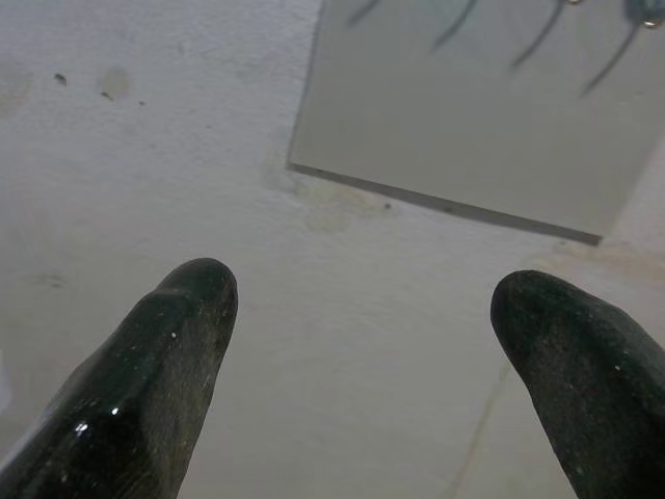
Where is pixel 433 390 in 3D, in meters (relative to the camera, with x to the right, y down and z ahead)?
(0.104, 0.151, 0.451)

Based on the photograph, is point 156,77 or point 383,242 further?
point 383,242

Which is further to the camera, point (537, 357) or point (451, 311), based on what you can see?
point (451, 311)

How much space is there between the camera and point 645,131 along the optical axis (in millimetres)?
354

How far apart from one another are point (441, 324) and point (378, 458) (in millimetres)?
187

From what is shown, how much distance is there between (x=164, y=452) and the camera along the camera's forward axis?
66mm

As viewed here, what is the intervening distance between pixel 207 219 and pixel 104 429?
0.319 meters

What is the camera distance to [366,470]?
1.615 feet

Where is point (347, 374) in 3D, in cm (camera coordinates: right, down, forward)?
(1.2, 12.9, 43.6)

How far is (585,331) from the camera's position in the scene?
72 mm

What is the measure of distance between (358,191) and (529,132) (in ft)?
0.484

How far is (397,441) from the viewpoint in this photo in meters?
0.477

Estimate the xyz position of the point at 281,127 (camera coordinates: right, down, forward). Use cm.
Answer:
(-4.4, -9.6, 33.4)

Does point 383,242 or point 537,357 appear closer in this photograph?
point 537,357

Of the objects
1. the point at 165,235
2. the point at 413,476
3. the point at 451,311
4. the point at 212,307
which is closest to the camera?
the point at 212,307

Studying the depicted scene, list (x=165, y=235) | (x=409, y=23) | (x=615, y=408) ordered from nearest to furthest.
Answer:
(x=615, y=408), (x=409, y=23), (x=165, y=235)

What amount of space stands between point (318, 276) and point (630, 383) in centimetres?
33.2

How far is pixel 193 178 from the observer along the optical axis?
0.345 m

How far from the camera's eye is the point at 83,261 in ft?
1.206

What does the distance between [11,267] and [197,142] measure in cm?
20.2

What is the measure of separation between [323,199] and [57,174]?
21.5cm

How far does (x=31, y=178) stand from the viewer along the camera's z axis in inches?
13.35

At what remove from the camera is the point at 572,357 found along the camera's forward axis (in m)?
0.073
